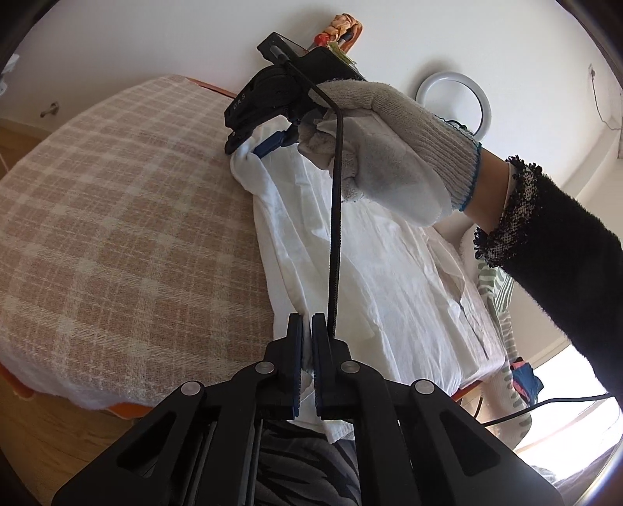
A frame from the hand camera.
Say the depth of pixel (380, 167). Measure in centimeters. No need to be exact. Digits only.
14
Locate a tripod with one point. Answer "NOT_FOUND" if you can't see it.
NOT_FOUND
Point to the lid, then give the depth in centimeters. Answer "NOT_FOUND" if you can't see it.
NOT_FOUND
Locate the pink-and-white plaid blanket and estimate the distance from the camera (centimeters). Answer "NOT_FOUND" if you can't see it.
(129, 233), 13 centimeters
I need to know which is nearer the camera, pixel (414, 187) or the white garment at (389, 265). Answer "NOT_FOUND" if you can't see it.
pixel (414, 187)
